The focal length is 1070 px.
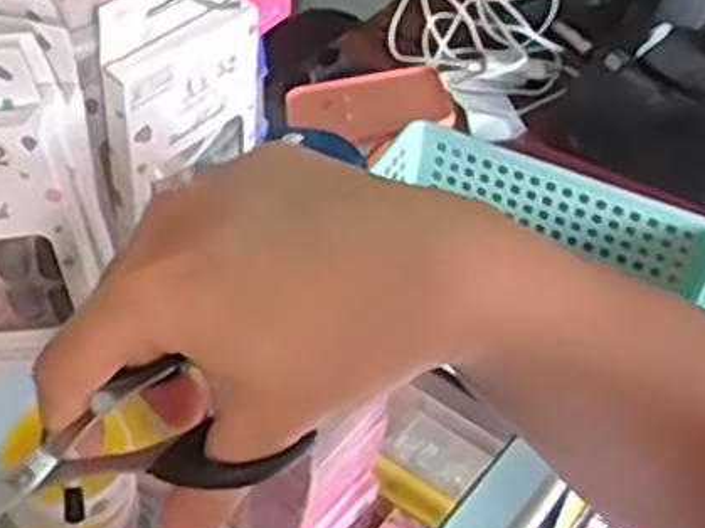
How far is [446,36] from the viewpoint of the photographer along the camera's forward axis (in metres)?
1.147

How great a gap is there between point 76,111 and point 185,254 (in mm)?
102

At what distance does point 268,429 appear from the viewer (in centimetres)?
30.1

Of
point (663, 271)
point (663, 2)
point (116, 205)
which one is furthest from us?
point (663, 2)

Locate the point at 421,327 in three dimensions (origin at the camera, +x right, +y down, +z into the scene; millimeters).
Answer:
(18, 17, 294)

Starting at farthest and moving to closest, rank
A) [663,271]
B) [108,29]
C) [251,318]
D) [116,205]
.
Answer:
[663,271] > [116,205] > [108,29] > [251,318]

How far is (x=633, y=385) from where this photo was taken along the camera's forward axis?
35.5cm

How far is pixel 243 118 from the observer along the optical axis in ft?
1.423

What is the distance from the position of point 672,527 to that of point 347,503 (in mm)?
292

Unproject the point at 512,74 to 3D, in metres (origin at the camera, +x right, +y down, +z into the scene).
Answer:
(0.161, -0.193, 1.107)

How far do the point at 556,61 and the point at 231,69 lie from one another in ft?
2.603

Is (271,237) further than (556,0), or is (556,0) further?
(556,0)

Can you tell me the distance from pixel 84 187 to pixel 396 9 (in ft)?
2.745

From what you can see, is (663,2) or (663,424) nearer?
(663,424)

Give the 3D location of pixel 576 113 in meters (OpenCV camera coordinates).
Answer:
(0.212, -0.144, 1.044)

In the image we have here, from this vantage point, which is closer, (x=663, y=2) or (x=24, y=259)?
(x=24, y=259)

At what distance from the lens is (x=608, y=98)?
100.3 centimetres

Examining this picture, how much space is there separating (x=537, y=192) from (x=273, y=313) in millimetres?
674

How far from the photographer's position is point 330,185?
0.319 m

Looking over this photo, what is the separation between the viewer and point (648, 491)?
394mm

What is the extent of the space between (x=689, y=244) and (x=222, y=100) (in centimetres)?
58.6

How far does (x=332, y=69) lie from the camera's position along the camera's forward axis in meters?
1.073

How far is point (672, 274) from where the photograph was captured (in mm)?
931
